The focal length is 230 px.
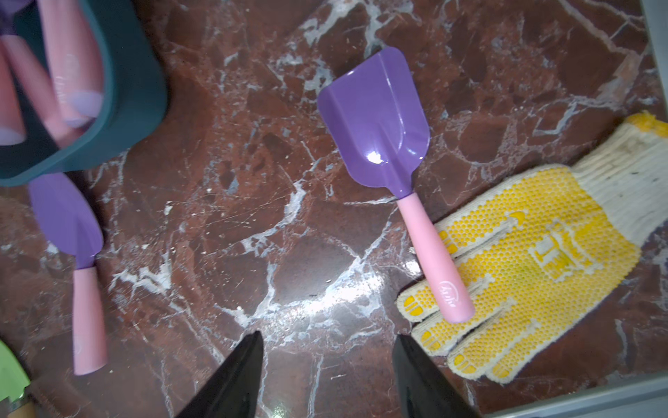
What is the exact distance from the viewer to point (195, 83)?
0.210 m

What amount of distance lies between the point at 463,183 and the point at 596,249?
0.111 m

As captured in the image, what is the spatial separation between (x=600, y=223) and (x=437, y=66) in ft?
0.557

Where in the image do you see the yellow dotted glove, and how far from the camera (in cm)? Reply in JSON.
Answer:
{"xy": [534, 260], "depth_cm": 19.1}

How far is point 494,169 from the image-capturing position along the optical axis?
19.2 cm

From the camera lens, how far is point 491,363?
0.696ft

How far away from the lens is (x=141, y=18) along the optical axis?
20.5 centimetres

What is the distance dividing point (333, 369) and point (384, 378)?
0.054 meters

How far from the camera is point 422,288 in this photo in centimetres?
21.2

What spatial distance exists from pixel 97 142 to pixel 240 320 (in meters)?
0.193

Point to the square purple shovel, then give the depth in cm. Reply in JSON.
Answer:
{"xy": [380, 119], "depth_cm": 18.5}

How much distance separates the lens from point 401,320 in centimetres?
22.9

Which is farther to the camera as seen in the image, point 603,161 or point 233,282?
point 233,282

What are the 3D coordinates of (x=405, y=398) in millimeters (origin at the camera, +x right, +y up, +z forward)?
(28, -62, 83)

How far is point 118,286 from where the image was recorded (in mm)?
266

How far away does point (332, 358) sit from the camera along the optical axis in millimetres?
247

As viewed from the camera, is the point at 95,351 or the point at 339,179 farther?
the point at 95,351

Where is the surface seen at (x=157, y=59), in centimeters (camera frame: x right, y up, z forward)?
(-15.2, 12.6, 21.0)
